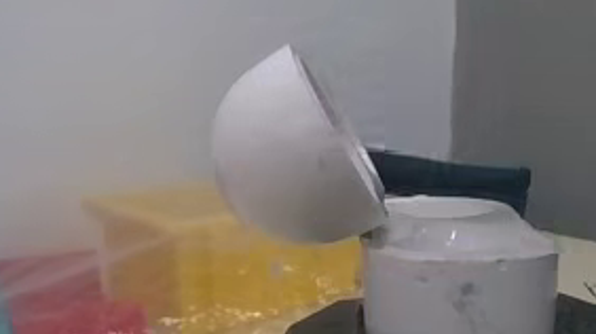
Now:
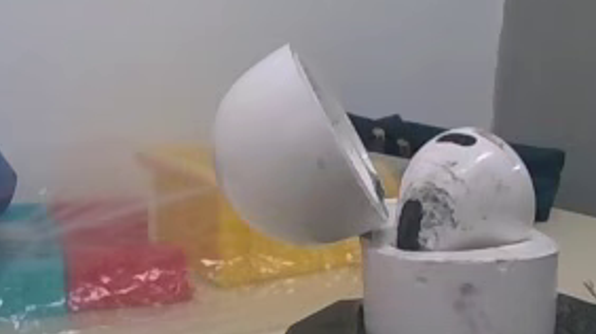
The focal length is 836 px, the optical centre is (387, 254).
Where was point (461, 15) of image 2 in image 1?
[415, 38]
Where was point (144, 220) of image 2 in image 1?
[96, 280]
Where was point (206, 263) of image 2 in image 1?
[166, 322]
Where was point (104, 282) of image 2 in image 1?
out of view
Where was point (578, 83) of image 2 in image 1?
[537, 100]
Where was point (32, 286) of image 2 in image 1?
out of view
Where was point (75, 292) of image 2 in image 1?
out of view
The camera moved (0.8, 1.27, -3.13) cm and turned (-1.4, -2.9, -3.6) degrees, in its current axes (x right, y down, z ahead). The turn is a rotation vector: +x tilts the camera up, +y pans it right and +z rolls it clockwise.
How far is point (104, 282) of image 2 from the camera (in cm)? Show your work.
In image 1: out of view, so can't triangulate
Depth by eye: about 43.8 cm
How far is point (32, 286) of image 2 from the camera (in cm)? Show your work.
In image 1: out of view, so can't triangulate
Depth by eye: about 42.2 cm
